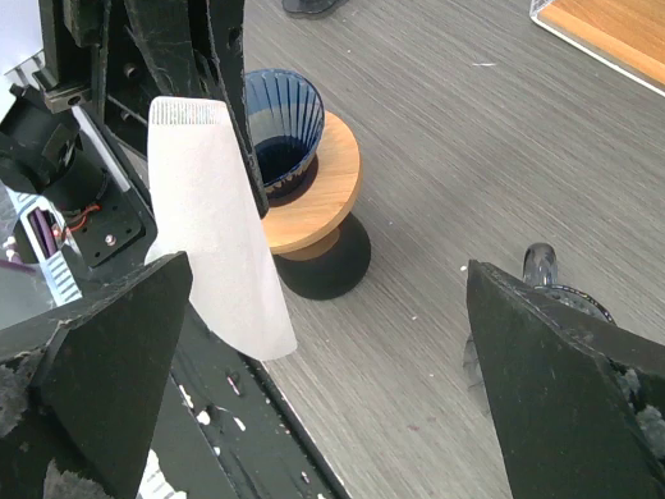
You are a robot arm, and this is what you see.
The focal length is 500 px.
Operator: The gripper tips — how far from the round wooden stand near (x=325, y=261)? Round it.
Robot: 0.26 m in a straight line.
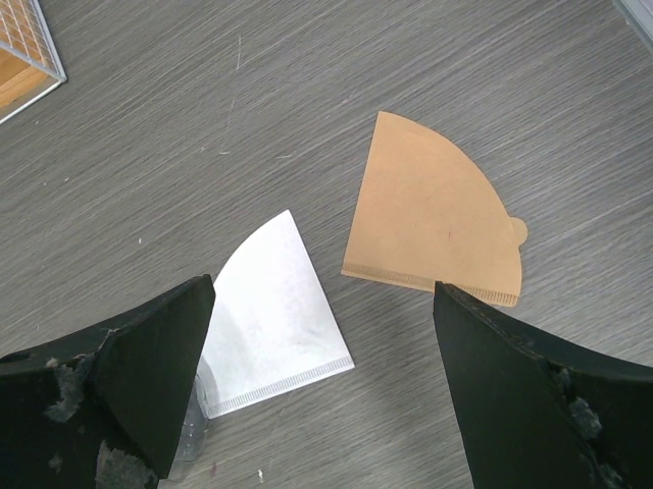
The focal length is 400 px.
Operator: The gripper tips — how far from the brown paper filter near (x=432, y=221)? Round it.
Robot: 0.14 m in a straight line.
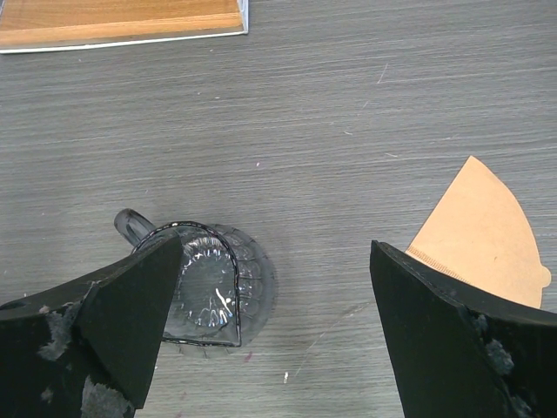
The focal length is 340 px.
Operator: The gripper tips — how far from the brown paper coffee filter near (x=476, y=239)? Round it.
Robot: 0.24 m in a straight line.
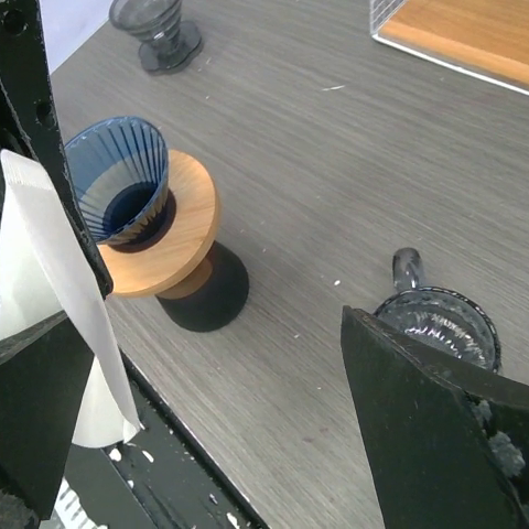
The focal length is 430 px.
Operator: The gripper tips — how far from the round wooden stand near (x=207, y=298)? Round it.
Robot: 0.23 m in a straight line.
